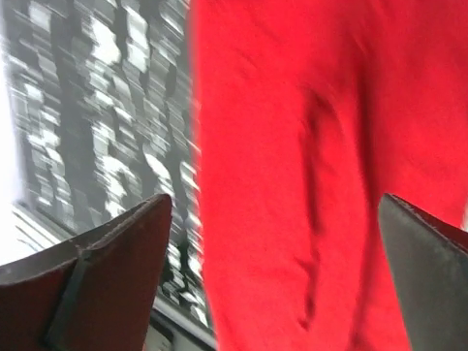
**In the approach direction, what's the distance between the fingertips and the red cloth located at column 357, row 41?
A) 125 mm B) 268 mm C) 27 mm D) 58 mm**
A)

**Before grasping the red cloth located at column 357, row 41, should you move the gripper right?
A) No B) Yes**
B)

